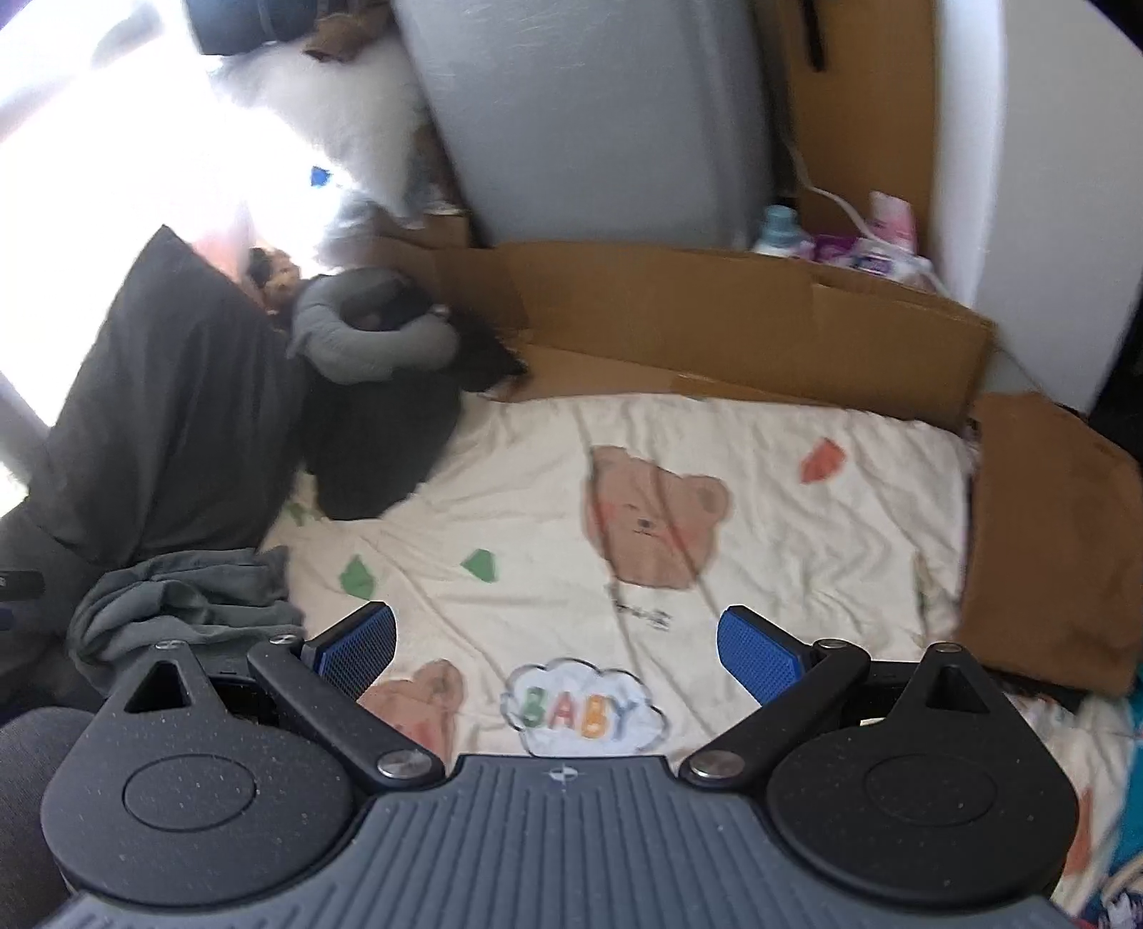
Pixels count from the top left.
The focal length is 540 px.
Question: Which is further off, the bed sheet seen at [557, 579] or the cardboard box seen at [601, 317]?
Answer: the cardboard box

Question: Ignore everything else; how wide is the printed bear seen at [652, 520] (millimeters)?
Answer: 180 mm

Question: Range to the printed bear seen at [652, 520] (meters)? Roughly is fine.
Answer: 0.67 m

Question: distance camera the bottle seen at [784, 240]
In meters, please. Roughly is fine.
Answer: 0.65 m

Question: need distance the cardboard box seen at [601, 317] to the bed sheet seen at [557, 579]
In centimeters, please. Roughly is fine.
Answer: 44 cm

